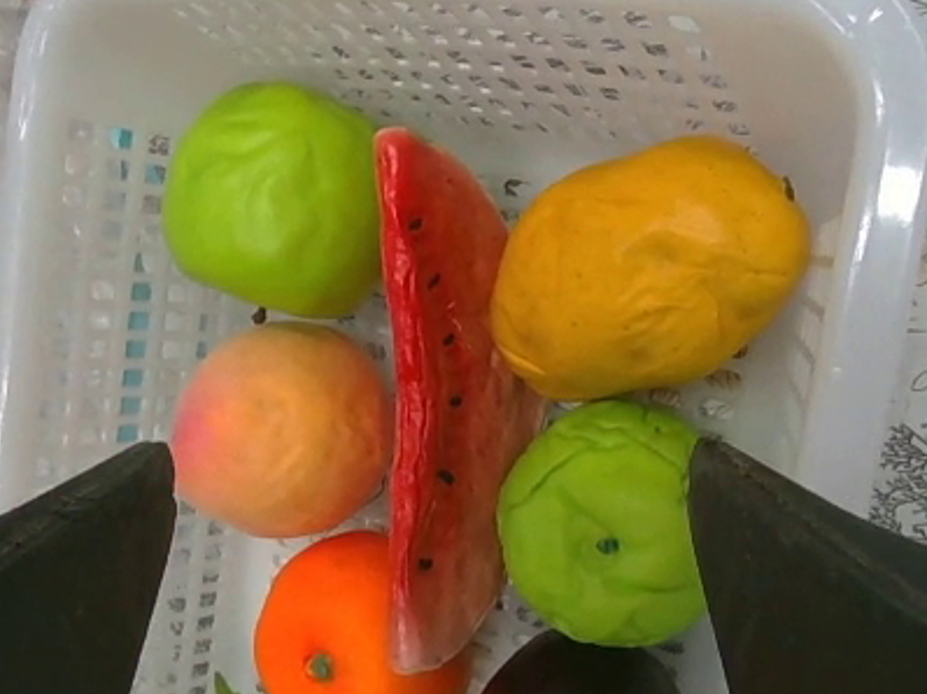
Q: Told to pick the object farther left in the photo, which should the robot choose: the yellow mango or the green apple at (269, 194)?
A: the green apple
Q: Viewed from the camera, which direction does the yellow mango move if it trades places with the green apple: right or left?
A: left
